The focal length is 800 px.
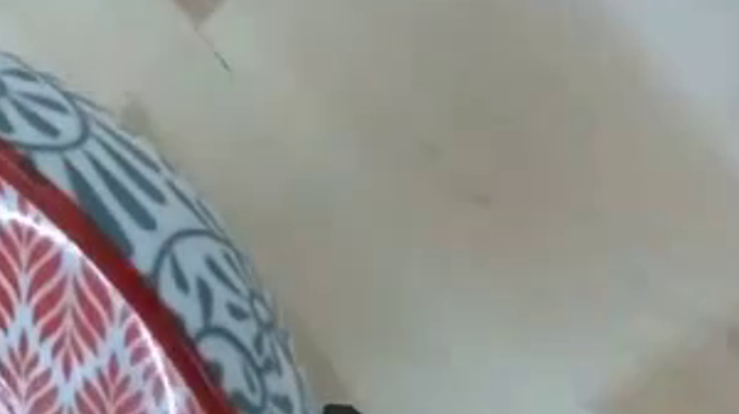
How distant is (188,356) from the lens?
2.62 inches

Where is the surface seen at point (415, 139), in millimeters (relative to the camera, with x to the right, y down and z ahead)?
(7, -11, 142)

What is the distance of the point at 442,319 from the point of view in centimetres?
14.8

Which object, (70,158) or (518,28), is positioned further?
(518,28)

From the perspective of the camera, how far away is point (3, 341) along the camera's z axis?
4.30 inches

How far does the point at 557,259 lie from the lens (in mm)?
142

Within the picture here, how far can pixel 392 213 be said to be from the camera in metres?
0.145

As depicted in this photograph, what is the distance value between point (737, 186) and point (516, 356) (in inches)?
1.71

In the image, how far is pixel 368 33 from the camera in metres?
0.140

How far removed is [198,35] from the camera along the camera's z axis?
5.70 inches

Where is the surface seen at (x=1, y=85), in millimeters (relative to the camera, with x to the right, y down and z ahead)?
(-35, -12, 74)

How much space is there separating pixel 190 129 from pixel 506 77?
0.183ft

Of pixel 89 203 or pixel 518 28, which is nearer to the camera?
pixel 89 203

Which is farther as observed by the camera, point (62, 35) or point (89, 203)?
point (62, 35)

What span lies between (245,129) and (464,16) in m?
0.042

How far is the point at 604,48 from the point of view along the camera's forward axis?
0.443 feet

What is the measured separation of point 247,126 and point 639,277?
2.81 inches

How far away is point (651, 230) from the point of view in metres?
0.139

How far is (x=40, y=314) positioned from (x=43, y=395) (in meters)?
0.013

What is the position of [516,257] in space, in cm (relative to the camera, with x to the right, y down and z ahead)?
(2.4, 0.9, 14.3)

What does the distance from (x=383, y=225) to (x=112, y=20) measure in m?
0.063
